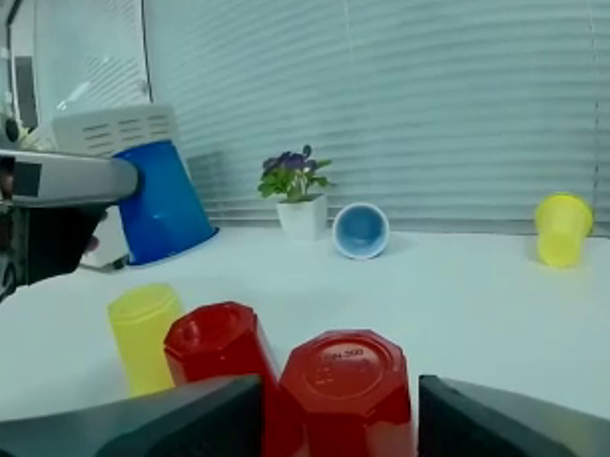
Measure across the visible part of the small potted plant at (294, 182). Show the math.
Actual span ~ 13.1 cm
Endpoints: (291, 235), (296, 153)
Span in the image = sqrt((296 - 291)**2 + (235 - 153)**2) = 82 px
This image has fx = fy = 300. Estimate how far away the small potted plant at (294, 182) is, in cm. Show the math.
Depth = focal length * actual span / span in the image = 300 * 13.1 / 82 = 47.9 cm
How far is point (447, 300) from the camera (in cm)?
27.3
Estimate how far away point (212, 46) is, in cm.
55.8
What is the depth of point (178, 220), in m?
0.182
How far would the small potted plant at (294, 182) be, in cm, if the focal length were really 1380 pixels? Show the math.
Depth = focal length * actual span / span in the image = 1380 * 13.1 / 82 = 220.5 cm
